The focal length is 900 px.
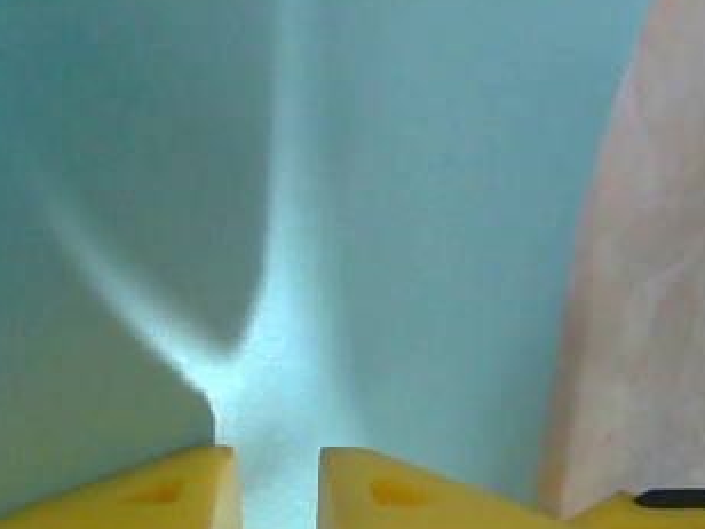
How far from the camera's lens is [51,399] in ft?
0.253

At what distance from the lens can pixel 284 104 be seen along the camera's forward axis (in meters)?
0.085

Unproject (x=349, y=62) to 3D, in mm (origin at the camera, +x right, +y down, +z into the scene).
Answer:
(0, -20, 89)

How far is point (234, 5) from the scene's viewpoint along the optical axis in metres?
0.077

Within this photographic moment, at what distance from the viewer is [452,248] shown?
0.113 meters

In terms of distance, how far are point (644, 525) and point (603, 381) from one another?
0.023 meters

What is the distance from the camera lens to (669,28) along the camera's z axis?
137 millimetres

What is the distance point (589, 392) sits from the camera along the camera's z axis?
15.5 cm

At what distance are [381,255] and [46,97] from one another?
0.047m

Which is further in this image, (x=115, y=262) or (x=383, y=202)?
(x=383, y=202)

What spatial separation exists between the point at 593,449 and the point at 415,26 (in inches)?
3.72

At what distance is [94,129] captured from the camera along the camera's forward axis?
7.1cm

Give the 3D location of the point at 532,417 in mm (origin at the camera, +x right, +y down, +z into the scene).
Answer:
(27, 23, 143)

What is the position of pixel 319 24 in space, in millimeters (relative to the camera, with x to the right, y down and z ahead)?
(-3, -23, 85)

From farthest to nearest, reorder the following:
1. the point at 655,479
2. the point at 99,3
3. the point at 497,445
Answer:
the point at 655,479
the point at 497,445
the point at 99,3

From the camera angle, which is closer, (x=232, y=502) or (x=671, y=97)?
(x=232, y=502)

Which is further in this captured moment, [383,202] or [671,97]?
[671,97]

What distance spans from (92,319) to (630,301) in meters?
0.104

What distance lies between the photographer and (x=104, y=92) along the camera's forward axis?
7.0cm

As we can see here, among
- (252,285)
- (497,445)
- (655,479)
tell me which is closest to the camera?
(252,285)

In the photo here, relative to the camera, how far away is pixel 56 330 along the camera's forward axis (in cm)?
7.5

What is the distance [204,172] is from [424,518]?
3.5 centimetres
